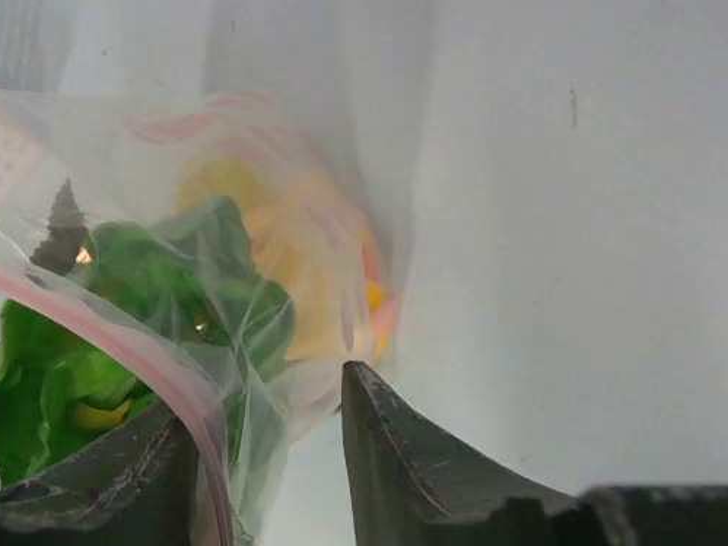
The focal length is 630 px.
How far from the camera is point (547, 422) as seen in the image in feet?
1.230

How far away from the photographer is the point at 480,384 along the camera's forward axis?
384 mm

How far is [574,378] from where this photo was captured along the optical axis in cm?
37.8

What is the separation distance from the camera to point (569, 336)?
38.3 cm

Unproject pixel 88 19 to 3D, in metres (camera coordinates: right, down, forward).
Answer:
(-0.217, -0.199, 0.477)

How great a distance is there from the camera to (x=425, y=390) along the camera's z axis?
0.387 meters

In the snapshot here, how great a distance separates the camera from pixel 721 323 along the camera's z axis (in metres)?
0.374

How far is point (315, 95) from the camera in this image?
1.430 feet

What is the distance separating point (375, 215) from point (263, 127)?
0.102 meters

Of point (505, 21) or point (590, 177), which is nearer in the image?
point (590, 177)

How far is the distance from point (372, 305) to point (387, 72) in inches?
6.22

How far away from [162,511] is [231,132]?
383mm

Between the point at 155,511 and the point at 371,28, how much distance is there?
414 millimetres

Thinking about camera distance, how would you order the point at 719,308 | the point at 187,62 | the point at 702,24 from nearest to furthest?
the point at 719,308
the point at 702,24
the point at 187,62

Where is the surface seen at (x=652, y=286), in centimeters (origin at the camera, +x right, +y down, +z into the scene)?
(16.3, 0.9, 38.3)

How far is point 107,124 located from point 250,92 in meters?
0.111

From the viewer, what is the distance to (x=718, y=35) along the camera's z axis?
40.6 centimetres

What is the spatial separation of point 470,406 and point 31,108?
1.270 ft

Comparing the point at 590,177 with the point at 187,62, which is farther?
the point at 187,62

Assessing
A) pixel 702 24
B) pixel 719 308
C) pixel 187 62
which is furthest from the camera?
pixel 187 62

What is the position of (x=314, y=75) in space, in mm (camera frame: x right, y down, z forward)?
(-36, -136, 439)

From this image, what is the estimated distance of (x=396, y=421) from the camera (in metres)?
0.105
